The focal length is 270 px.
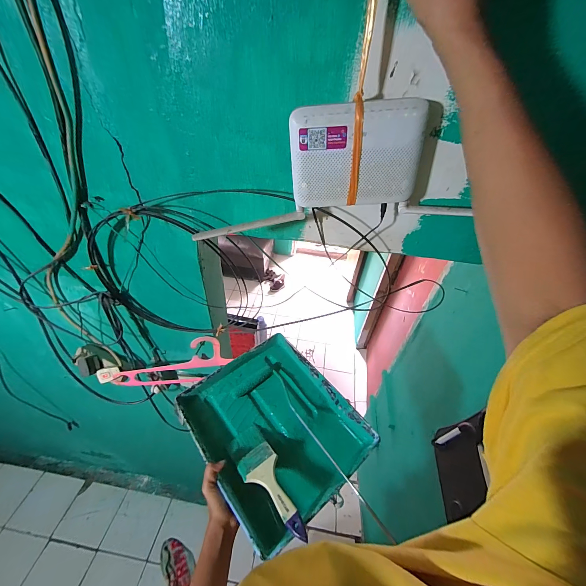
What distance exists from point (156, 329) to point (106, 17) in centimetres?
62.7

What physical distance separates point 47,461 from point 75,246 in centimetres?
221.1

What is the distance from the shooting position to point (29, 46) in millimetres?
363

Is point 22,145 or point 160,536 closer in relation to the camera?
point 22,145

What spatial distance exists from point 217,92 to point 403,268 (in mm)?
2038

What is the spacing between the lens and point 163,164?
0.448 meters

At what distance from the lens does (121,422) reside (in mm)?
1952

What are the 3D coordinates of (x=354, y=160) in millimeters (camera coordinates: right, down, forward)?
(80, -173, 356)

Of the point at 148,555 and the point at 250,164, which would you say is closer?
the point at 250,164

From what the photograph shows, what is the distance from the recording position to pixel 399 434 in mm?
1460

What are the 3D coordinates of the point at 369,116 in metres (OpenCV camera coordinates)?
(0.092, -0.212, 0.328)

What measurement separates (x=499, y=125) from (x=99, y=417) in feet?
8.190

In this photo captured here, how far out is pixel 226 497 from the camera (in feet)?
1.545

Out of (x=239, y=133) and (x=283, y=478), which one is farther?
(x=283, y=478)

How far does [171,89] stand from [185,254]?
281 millimetres

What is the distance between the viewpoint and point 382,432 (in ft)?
5.427

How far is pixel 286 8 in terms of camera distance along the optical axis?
31.2 centimetres

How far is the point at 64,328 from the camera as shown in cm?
73.8

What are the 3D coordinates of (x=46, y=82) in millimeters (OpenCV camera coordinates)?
(-352, -300, 391)

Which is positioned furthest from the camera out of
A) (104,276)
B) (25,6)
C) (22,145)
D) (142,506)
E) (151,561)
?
(142,506)

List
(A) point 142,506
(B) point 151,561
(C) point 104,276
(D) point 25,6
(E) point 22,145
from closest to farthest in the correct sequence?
(D) point 25,6
(E) point 22,145
(C) point 104,276
(B) point 151,561
(A) point 142,506

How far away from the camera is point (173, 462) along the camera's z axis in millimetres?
1968

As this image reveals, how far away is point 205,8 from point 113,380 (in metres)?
0.857
